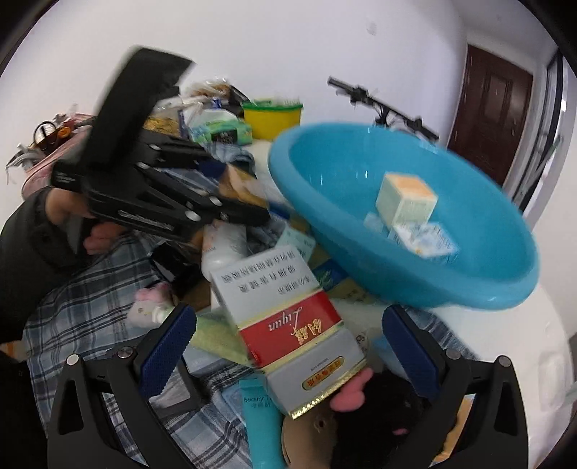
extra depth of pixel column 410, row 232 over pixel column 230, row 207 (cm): 8
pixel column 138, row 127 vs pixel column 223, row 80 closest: pixel column 138, row 127
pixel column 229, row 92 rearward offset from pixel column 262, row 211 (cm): 40
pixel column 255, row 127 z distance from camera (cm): 48
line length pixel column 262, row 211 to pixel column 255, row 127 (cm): 40
